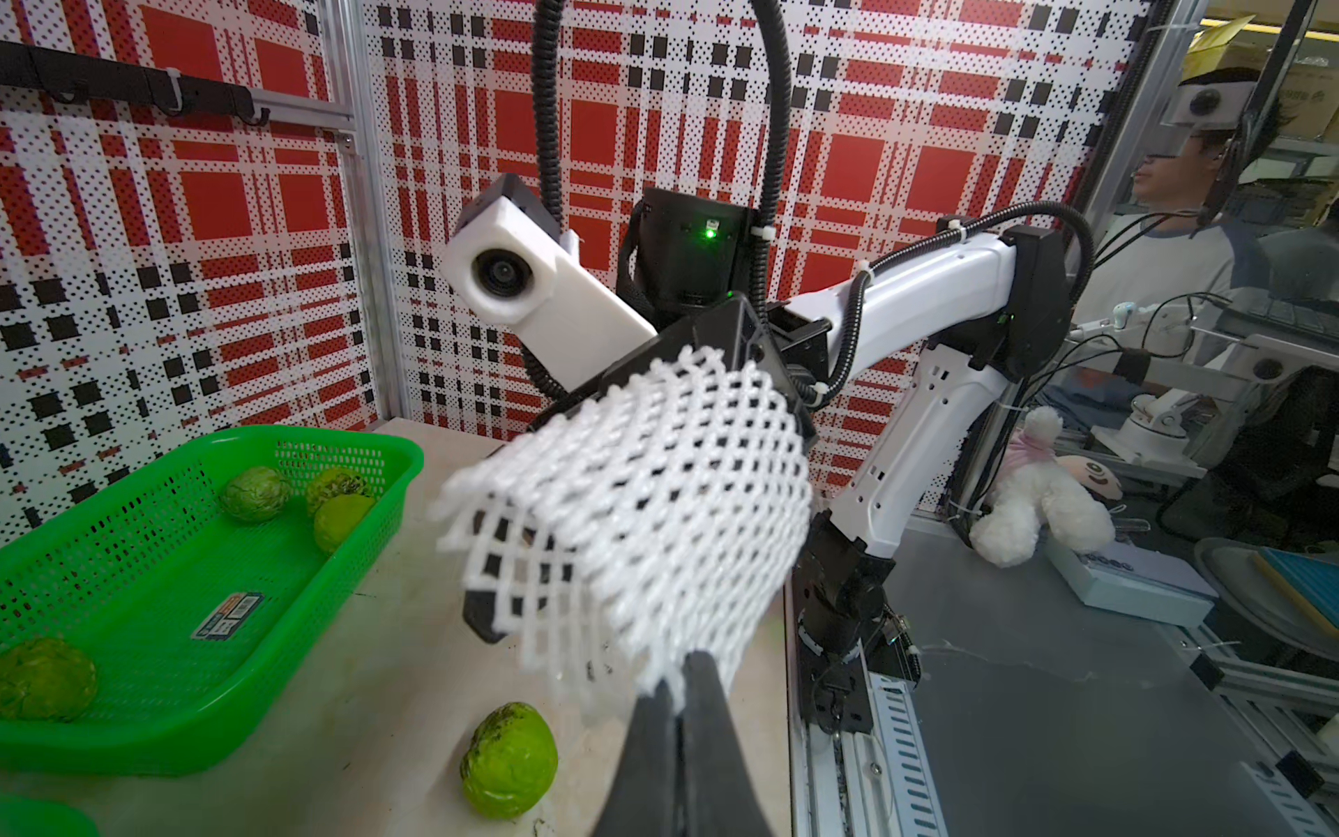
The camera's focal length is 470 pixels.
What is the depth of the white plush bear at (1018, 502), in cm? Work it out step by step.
Actual size ≈ 16.0 cm
Edge pixels: (973, 526), (1072, 476)
Apparent size = √((1072 − 973)² + (526 − 476)²) = 111 px
Distance from the camera = focal length × actual size / apparent size = 470 × 16.0 / 111 = 67.7 cm
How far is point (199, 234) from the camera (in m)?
0.552
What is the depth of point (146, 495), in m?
0.488
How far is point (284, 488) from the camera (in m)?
0.584
